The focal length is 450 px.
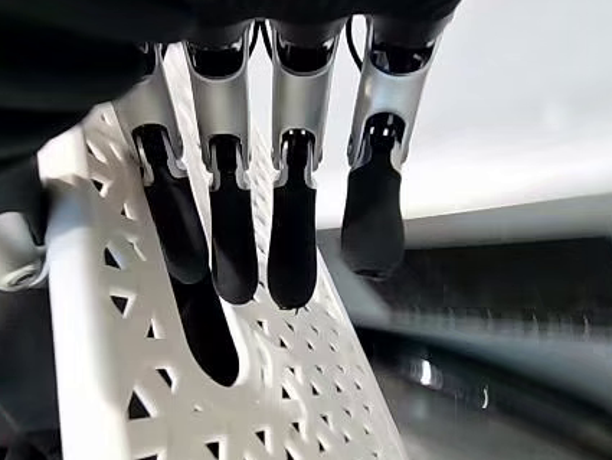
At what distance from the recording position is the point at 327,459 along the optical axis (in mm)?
135

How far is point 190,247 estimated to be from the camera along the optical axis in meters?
0.103

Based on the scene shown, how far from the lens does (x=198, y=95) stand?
11.0cm

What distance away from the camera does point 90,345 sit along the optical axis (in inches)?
2.33

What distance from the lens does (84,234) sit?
7.7 centimetres

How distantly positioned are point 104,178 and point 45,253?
0.020m

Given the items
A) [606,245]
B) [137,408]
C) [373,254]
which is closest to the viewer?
[137,408]

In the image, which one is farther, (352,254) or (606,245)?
(606,245)

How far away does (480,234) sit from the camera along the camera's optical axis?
220mm

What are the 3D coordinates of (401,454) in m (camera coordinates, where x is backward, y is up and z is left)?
(-0.190, -0.094, -0.040)

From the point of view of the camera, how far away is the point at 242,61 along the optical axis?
0.328ft

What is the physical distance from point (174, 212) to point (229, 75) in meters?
0.032

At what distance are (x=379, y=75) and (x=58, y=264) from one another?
73 millimetres

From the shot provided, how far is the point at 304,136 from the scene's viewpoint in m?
0.109

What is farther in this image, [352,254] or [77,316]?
[352,254]

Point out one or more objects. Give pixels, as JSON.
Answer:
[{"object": "wall", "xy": [585, 22]}]

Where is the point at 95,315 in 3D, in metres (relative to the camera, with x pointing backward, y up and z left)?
(-0.069, -0.014, 0.034)
